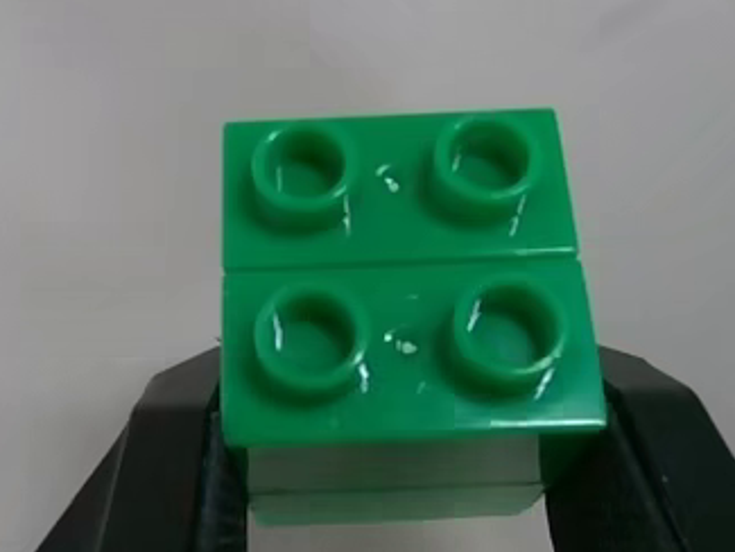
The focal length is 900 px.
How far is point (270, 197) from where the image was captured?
0.269 ft

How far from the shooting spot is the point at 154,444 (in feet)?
0.237

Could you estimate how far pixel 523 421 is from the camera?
0.075m

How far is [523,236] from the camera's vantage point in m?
0.084

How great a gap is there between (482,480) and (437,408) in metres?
0.016

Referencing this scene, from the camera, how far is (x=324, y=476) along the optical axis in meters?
0.083

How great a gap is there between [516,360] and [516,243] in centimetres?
1.2

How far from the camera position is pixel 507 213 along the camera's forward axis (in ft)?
0.276

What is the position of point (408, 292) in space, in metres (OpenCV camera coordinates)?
(0.004, 0.002, 0.081)

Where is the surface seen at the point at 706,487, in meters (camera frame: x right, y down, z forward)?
(0.025, 0.016, 0.068)

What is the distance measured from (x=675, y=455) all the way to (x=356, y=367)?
0.026 metres

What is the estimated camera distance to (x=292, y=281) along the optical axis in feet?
0.263

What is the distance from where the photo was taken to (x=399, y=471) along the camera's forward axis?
83 mm

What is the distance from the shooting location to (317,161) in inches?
3.47

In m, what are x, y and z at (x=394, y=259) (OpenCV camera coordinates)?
(0.002, -0.001, 0.083)
